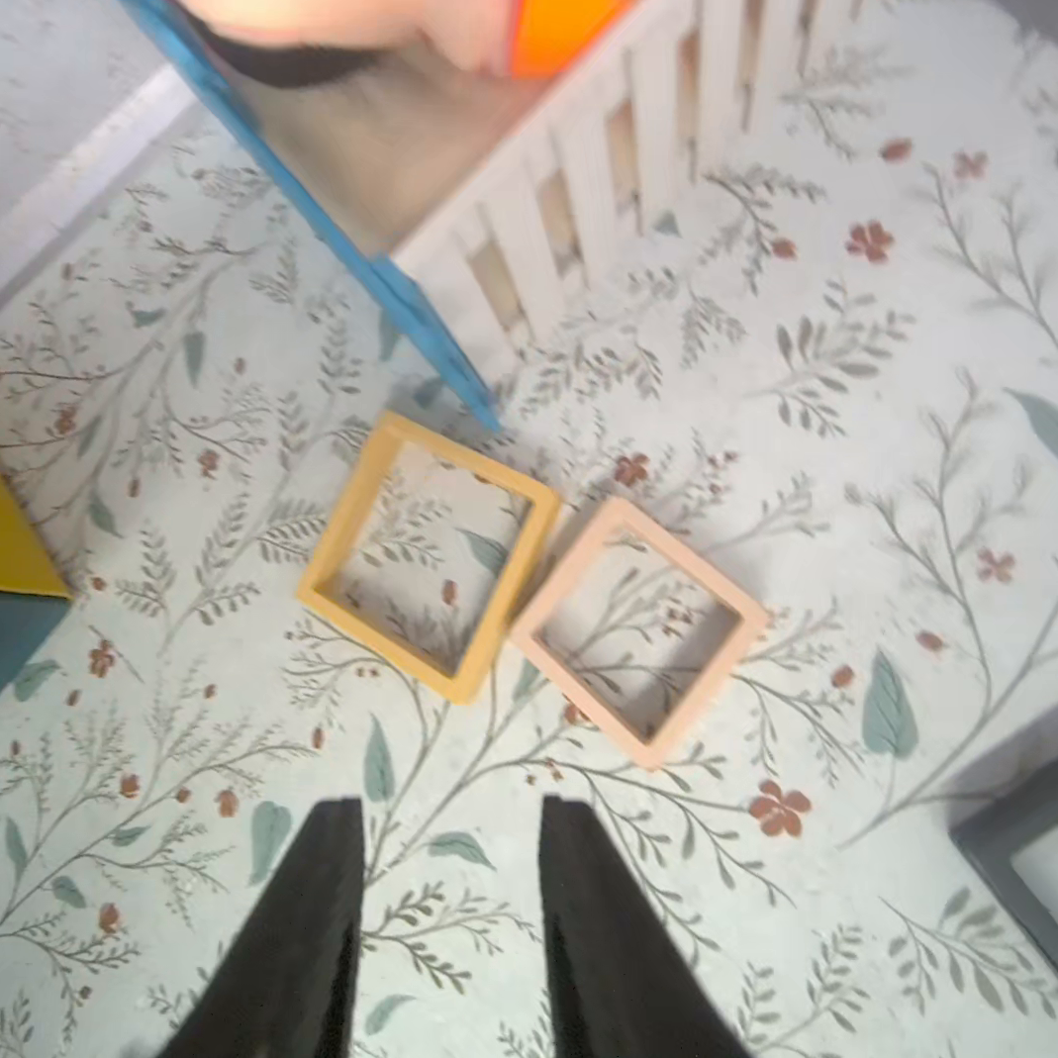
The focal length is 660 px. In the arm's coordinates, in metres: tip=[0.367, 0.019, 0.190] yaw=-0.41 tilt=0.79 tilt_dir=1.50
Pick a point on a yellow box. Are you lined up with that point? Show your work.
Yellow box: at (432, 555)
Spot straight below the gripper: (598, 733)
Error right in the picture ≈ -0.072 m
Error up in the picture ≈ 0.067 m
Picture right, in the arm's axes = (cos(yaw), sin(yaw)) = (cos(-0.41), sin(-0.41)) = (0.917, -0.399)
Picture up, in the arm's axes = (-sin(yaw), cos(yaw)) = (0.399, 0.917)
Move = error right * picture right + error up * picture up = -0.072 * (0.917, -0.399) + 0.067 * (0.399, 0.917) = (-0.039, 0.090) m
Goal = tip + move = (0.367, 0.019) + (-0.039, 0.090) = (0.328, 0.109) m
Distance to move = sqrt((-0.039)^2 + 0.090^2) = 0.098 m
Lined up (within 0.02 m)? 0.098 >= 0.02, so no
